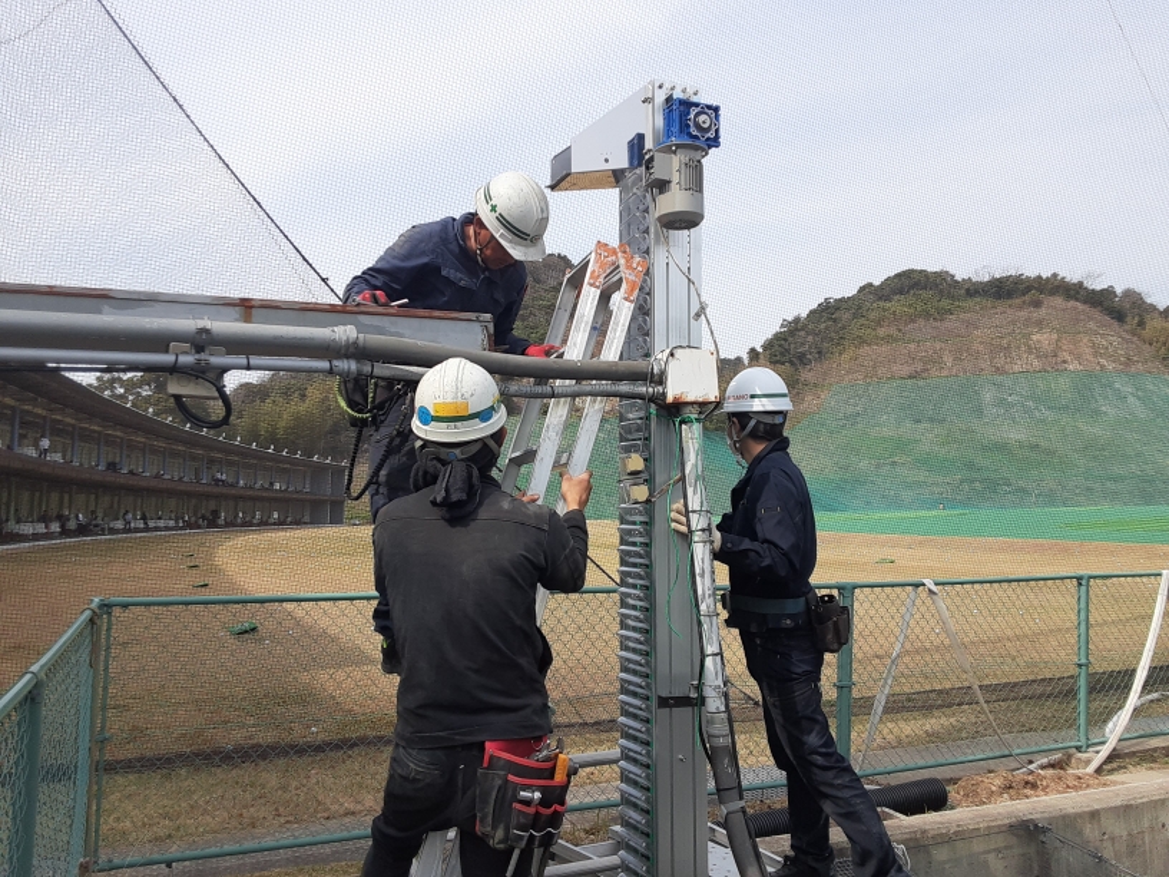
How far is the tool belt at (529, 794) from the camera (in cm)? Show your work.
Opposite edges: (503, 741), (503, 849)
Real size ≈ 26.2 cm
Apparent size = 849 - 741 = 108 px
Focal length ≈ 910 px
Distance from the camera = focal length × real size / apparent size = 910 × 26.2 / 108 = 220.8 cm
